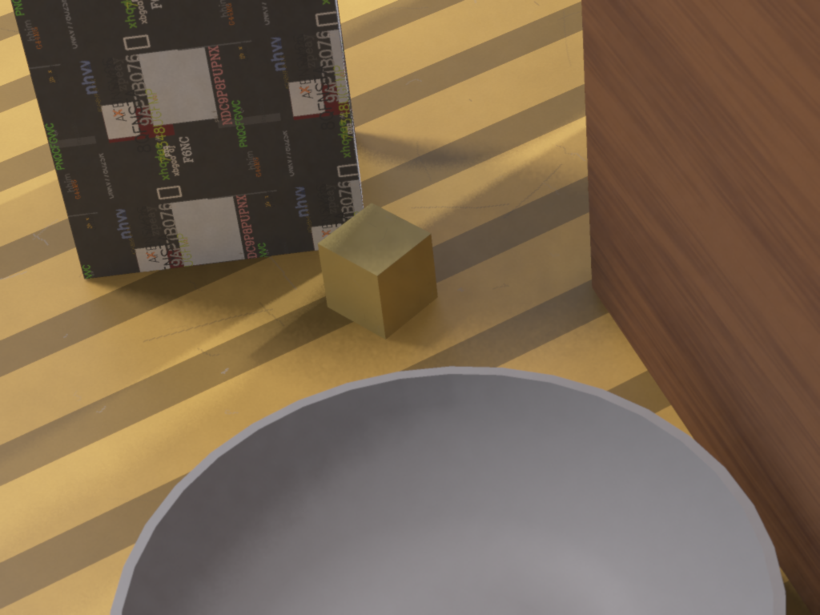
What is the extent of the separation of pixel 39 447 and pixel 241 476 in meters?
0.090

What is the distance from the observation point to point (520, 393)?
1.835 ft

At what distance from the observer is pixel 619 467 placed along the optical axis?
550mm

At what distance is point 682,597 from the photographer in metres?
0.527

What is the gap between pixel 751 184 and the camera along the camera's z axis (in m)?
0.489

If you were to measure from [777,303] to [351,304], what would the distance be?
0.177 metres

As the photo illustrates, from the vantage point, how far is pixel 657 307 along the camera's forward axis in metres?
0.585

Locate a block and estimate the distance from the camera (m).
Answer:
(378, 270), 0.617 m

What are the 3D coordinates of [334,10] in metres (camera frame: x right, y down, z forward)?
(-0.023, -0.090, 0.605)

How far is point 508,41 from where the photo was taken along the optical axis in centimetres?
74.9

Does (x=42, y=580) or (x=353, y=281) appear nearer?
(x=42, y=580)

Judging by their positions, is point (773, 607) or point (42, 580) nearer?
point (773, 607)

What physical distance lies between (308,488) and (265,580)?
0.096 ft

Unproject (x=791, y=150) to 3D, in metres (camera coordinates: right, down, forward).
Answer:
(0.088, -0.036, 0.460)

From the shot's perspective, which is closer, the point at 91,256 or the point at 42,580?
the point at 42,580

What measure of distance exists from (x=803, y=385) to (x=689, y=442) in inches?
1.88

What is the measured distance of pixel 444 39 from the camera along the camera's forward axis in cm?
75.3

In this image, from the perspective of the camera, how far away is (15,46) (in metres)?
0.775
